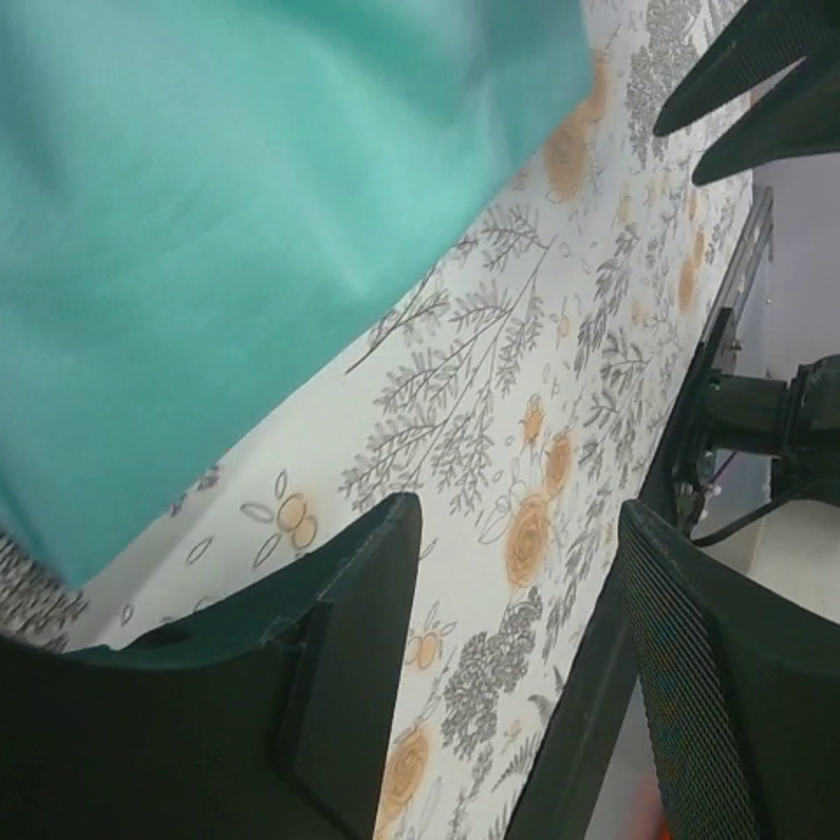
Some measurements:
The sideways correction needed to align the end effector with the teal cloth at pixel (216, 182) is 5.4 centimetres left.
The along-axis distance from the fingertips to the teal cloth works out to 3.1 centimetres.
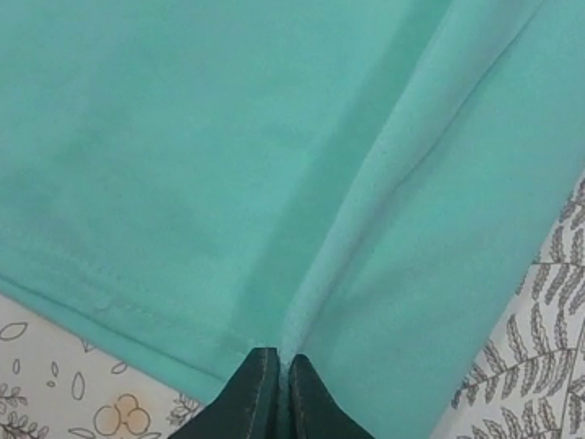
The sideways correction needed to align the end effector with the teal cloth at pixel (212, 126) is 2.2 centimetres left.
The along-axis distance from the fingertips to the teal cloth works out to 8.4 centimetres.
